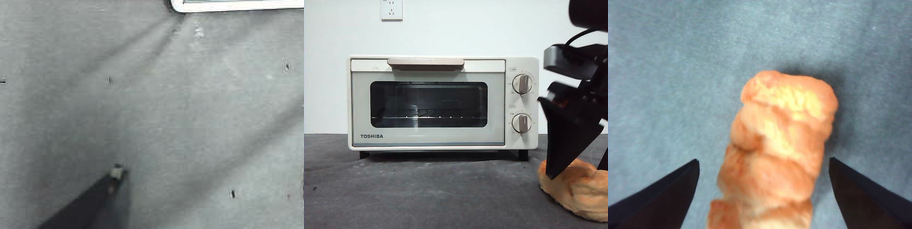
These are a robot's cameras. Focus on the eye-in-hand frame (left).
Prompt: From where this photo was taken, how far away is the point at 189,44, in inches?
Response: 15.6 in or so.

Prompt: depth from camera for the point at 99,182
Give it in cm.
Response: It's about 11.1 cm away.

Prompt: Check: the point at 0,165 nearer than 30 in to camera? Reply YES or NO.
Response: YES

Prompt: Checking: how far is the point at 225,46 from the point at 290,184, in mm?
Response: Looks like 120 mm.

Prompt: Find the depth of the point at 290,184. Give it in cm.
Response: It's about 35.7 cm away.

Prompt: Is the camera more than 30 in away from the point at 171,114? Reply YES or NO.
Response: NO

